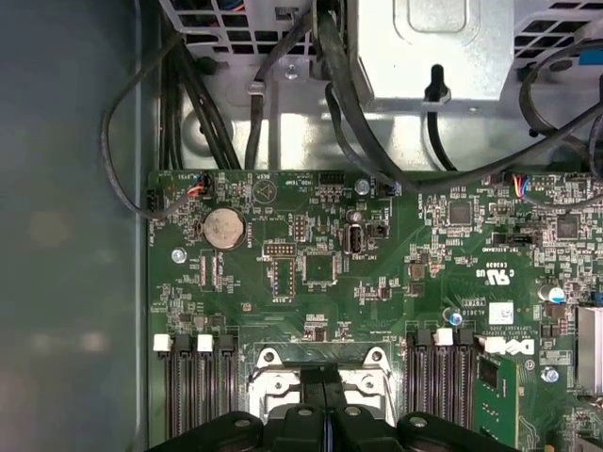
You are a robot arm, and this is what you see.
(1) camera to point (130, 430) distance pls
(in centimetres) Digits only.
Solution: 17.7
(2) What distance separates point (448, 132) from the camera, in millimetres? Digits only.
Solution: 209
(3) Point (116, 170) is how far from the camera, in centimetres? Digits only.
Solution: 16.3
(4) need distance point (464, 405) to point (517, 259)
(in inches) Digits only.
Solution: 3.2
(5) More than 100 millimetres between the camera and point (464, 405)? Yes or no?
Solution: Yes
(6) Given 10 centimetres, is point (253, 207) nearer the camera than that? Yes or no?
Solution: No
